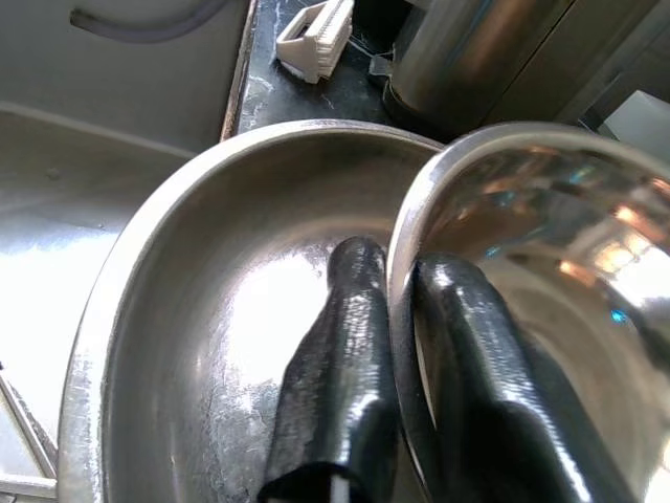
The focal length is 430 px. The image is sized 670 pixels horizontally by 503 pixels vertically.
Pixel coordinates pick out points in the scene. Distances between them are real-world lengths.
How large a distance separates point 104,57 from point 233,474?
0.422 meters

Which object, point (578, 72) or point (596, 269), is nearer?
point (596, 269)

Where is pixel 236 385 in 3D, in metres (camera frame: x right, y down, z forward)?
(-0.026, 0.037, 0.110)

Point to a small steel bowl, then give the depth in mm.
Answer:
(543, 272), 153 mm

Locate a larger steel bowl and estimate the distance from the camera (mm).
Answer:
(200, 314), 111 mm

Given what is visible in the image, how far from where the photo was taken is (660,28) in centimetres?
20.0

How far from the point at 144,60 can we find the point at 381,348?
429 mm

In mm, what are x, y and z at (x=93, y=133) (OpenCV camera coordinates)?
(-263, -120, 457)

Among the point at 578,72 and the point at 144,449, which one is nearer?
the point at 144,449

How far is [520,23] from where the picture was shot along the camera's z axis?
20.1cm

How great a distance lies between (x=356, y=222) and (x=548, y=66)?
14.1 cm

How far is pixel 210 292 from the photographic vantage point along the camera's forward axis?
4.54 inches

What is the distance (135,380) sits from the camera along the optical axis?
0.293ft

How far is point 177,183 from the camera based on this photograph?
109 mm

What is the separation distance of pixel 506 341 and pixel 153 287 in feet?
0.253

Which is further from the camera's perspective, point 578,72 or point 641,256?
point 578,72

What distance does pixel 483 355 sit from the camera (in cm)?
6.1

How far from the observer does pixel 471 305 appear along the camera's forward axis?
6.9 centimetres

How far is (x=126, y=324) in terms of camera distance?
8.8 centimetres
